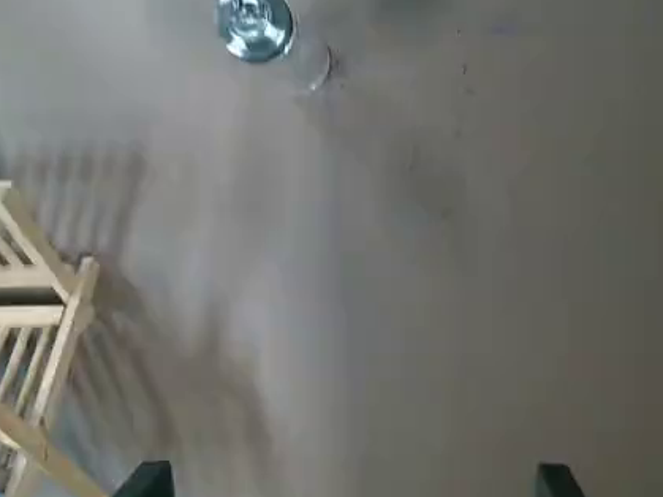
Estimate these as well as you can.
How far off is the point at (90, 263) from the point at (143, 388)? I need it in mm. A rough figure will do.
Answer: Somewhere around 140 mm.
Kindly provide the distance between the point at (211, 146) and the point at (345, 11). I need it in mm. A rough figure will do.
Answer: 183 mm
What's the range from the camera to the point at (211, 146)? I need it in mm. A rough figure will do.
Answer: Around 617 mm.
